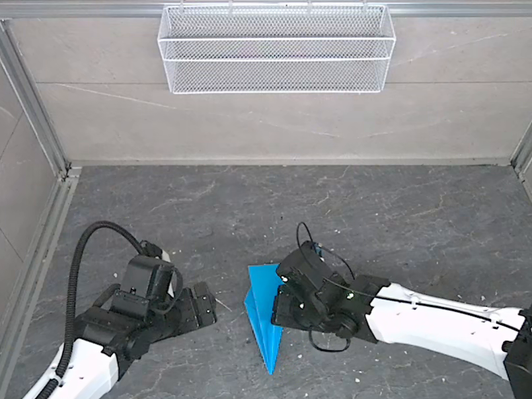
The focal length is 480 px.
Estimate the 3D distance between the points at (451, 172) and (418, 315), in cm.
75.5
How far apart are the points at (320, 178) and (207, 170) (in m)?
0.288
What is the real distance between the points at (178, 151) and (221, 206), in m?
0.213
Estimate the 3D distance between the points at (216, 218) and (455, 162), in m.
0.645
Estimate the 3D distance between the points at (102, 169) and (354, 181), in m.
0.642
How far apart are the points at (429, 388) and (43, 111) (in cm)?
102.6
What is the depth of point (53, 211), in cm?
119.5
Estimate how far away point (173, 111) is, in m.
1.148
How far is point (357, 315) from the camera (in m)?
0.616
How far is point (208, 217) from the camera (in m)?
1.127
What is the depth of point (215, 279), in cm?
101.7
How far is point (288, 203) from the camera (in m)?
1.160
